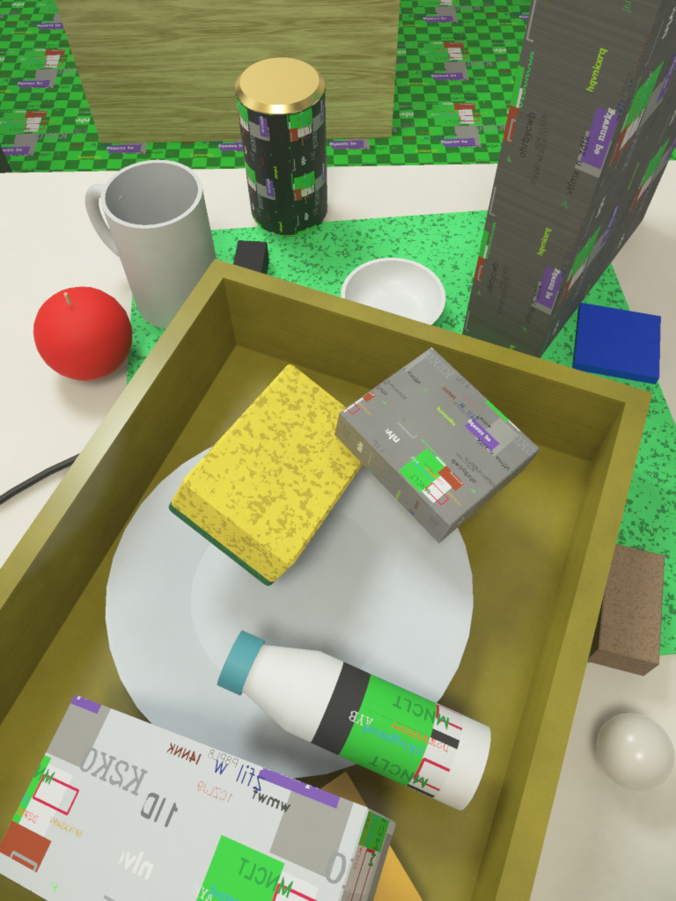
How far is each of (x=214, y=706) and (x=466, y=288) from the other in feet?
1.223

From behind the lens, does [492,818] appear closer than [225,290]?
Yes

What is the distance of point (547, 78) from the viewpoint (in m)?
0.384

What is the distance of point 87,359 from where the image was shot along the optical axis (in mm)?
514

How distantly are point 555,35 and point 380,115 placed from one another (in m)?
1.442

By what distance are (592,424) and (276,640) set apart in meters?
0.241

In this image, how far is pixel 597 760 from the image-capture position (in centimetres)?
41.8

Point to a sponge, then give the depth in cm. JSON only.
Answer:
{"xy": [270, 478], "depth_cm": 41.4}

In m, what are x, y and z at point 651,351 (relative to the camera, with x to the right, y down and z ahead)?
(0.234, -0.074, 0.555)

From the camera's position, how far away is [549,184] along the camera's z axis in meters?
0.429

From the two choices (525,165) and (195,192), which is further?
(195,192)

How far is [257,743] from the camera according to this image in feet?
1.322

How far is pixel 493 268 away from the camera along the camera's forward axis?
1.654 ft

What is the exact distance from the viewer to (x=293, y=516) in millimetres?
409

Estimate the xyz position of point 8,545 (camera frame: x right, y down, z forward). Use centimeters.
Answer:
(-21.6, 6.3, 48.8)

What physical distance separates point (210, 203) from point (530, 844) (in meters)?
0.548

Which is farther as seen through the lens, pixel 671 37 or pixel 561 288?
pixel 561 288

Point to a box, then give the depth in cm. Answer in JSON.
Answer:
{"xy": [435, 443], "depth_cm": 42.3}

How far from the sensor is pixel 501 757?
414 millimetres
